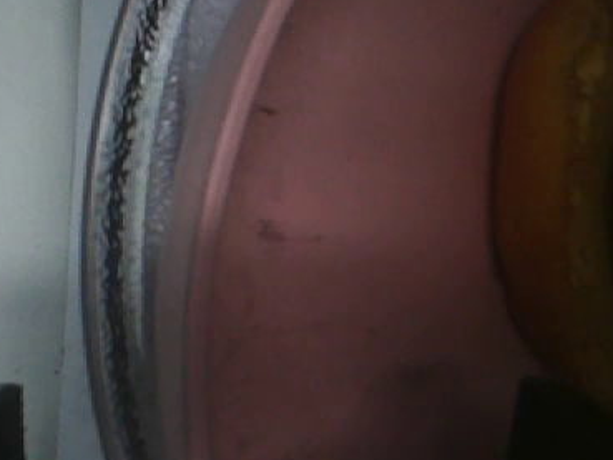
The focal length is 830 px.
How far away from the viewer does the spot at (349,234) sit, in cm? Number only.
16.3
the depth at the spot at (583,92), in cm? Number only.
16.5
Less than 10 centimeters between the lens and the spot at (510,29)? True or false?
false
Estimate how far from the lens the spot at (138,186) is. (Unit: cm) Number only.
13.0
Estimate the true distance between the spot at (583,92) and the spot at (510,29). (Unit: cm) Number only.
2.4
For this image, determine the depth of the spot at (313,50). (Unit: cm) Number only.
15.4
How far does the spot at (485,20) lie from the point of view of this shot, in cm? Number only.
17.7
